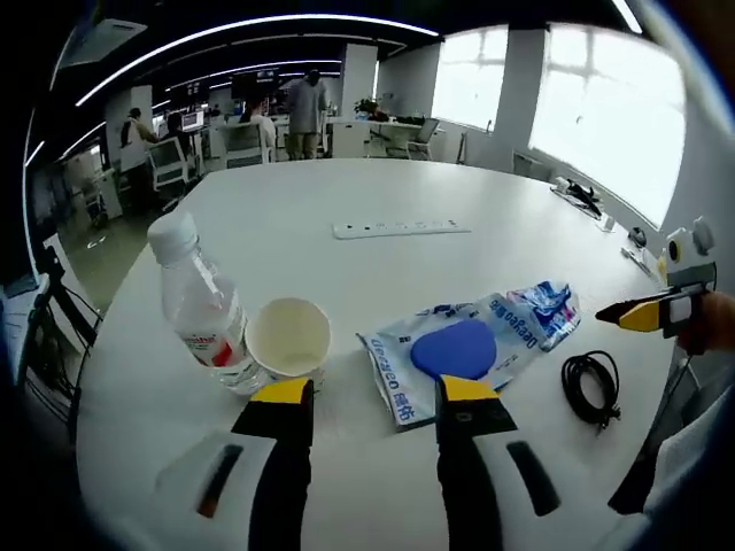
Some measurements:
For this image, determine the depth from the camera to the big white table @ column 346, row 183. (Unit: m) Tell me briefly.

0.65 meters.

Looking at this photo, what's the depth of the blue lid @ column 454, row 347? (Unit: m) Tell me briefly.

Estimated at 0.25 meters.

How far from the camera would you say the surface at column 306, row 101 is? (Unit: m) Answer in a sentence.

It's about 1.96 meters away.

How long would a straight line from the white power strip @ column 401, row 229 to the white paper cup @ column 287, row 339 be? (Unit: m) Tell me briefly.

Straight line: 0.32 meters.

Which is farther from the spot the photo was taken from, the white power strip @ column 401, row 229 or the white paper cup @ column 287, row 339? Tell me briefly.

Farther: the white power strip

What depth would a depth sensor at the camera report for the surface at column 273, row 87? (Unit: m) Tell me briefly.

2.09 meters from the camera.

